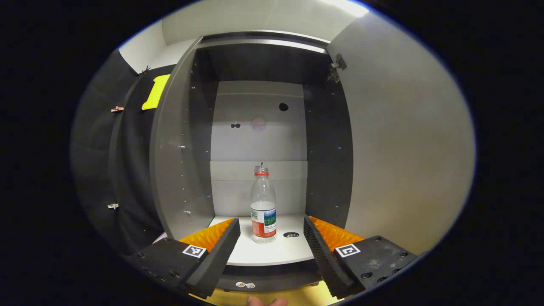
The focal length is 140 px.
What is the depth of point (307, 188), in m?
0.486
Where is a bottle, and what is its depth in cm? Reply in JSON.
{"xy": [263, 194], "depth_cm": 29.2}
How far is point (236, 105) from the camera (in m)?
0.472
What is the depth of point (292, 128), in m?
0.502
